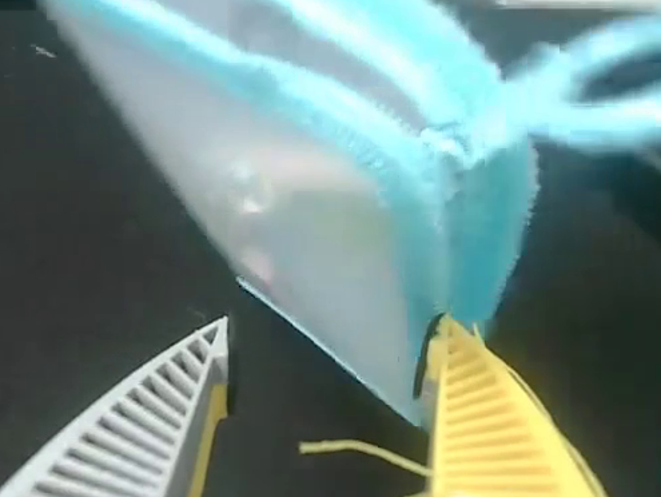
From the lens, the spot at pixel (309, 456) is about 12.3 inches away.
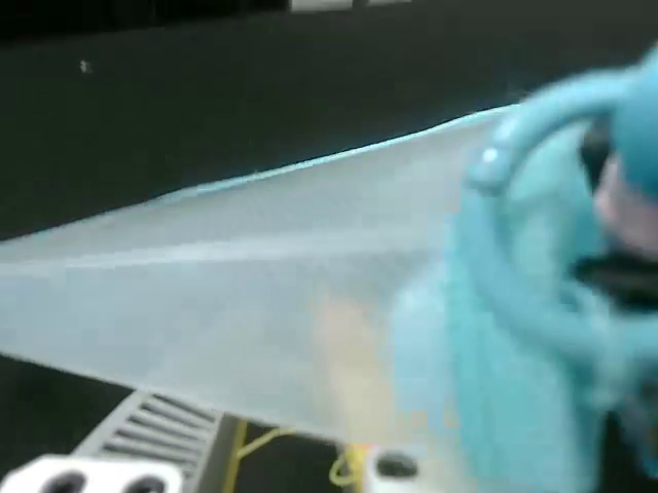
From the lens, the spot at pixel (490, 53) is about 19.2 inches away.
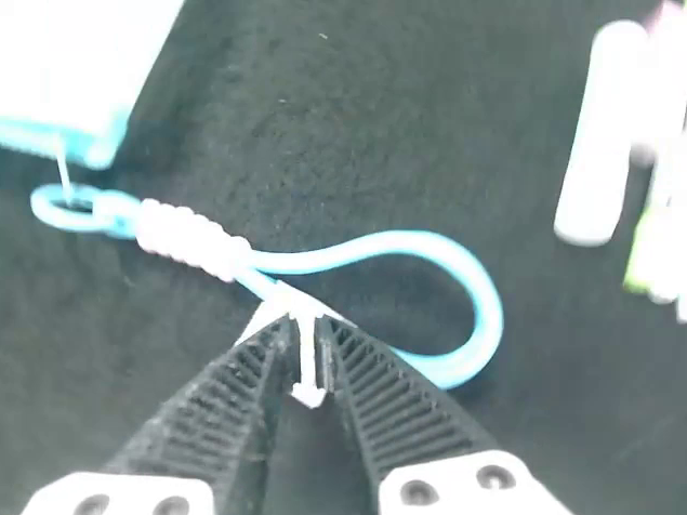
From the lens, the spot at pixel (671, 281) is about 7.2 inches away.
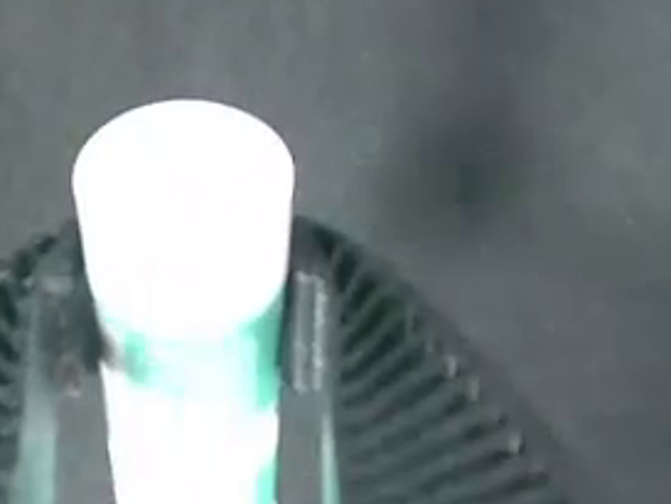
From the lens, the spot at pixel (485, 156) is about 7.5 inches away.
